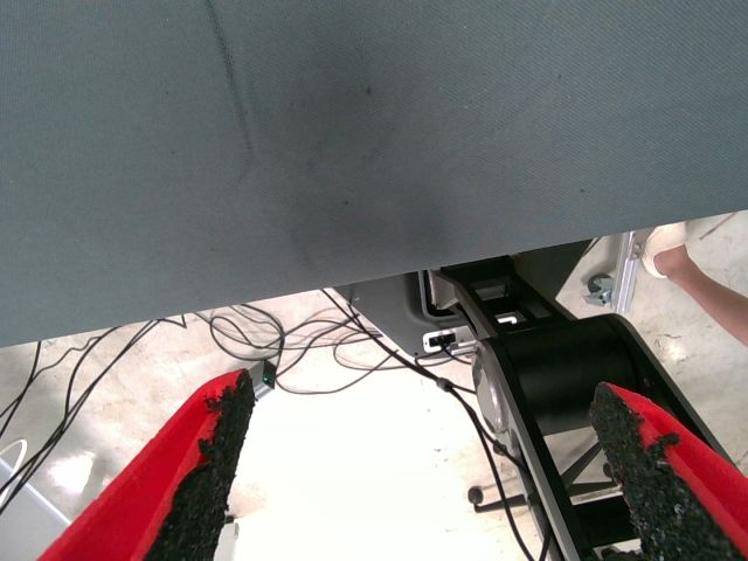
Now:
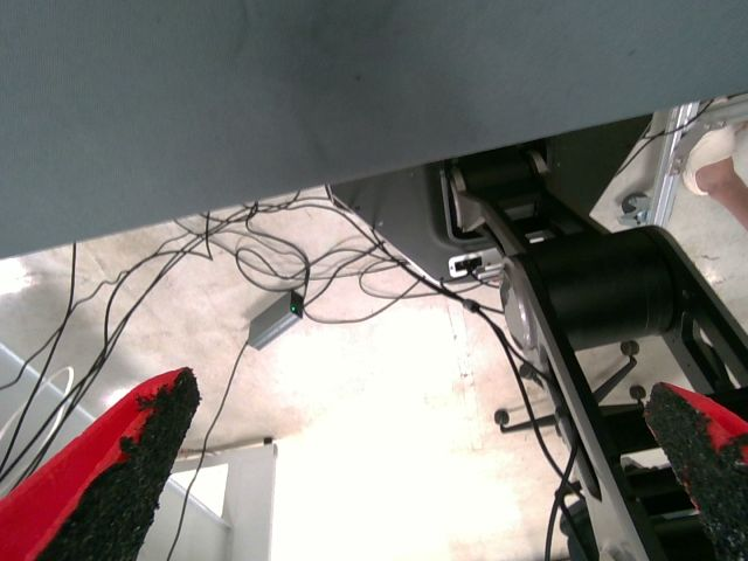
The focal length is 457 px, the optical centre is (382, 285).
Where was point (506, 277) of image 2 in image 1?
[478, 360]
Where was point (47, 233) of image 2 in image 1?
[39, 327]
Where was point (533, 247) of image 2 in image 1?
[504, 330]
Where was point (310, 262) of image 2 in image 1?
[285, 332]
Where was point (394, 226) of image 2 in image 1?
[370, 301]
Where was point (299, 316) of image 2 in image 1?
[271, 386]
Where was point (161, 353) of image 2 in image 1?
[123, 422]
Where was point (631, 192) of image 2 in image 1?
[596, 272]
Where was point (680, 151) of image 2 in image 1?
[638, 238]
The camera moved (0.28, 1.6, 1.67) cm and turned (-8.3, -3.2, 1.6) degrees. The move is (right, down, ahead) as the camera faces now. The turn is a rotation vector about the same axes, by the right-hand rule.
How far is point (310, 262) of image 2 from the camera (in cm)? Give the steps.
Match in image 1: (285, 332)
Lens distortion: small
With the camera's turn undone = (285, 332) rotated by (8.3, 3.2, -1.6) degrees = (312, 268)
Disparity in y = 268 − 262 = 6 px, too small to triangulate
Depth ≈ 135.3 cm
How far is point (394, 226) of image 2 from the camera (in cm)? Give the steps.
Match in image 1: (370, 301)
Lens distortion: small
With the camera's turn undone = (370, 301) rotated by (8.3, 3.2, -1.6) degrees = (395, 235)
Disparity in y = 235 − 226 = 9 px, too small to triangulate
Depth ≈ 90.6 cm
